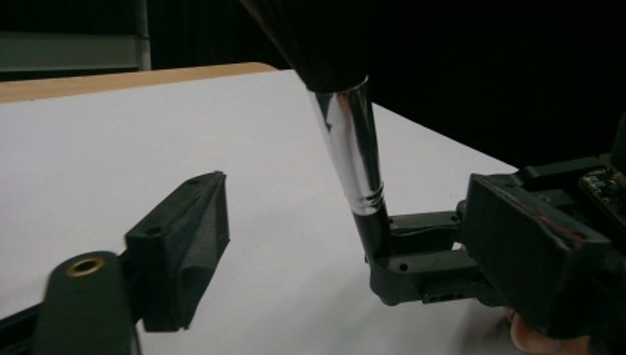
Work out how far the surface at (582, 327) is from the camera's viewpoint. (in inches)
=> ~2.5 in
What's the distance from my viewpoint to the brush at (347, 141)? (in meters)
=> ~0.085 m
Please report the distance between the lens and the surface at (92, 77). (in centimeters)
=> ~39.3 cm
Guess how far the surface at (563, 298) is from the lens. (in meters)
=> ~0.062 m
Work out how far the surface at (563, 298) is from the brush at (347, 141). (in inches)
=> ~2.2 in
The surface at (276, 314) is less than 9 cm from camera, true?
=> no
